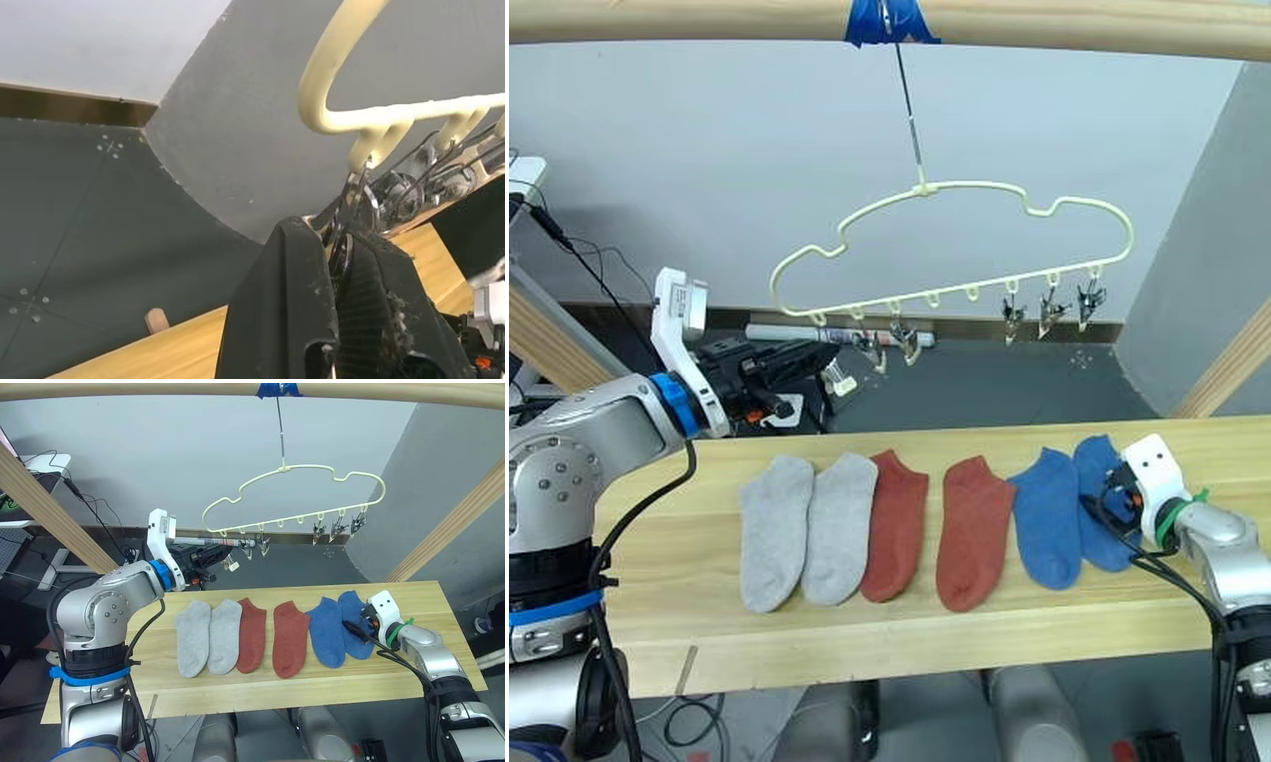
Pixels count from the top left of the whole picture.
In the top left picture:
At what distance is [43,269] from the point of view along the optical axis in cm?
101.4

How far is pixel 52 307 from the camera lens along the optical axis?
3.162 feet

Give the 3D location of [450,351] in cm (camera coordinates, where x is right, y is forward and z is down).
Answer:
(2.9, 6.0, 2.3)

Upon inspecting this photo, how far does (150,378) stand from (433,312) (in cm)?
30.4

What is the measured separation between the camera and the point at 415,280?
7.2 centimetres

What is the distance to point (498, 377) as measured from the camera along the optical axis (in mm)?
357

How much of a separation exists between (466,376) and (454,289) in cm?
71.2

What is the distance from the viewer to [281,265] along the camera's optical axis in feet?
0.24

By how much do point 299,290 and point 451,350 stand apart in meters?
0.02

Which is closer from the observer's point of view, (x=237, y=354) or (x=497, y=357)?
(x=237, y=354)

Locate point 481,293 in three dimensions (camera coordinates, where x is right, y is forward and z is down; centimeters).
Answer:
(21.0, 38.2, 9.5)

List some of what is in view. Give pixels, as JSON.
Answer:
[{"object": "end clip", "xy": [360, 199]}]

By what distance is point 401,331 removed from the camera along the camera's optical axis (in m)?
0.06

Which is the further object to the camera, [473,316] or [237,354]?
[473,316]

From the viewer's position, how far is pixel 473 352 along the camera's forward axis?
373 mm

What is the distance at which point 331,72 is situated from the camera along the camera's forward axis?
0.264 ft
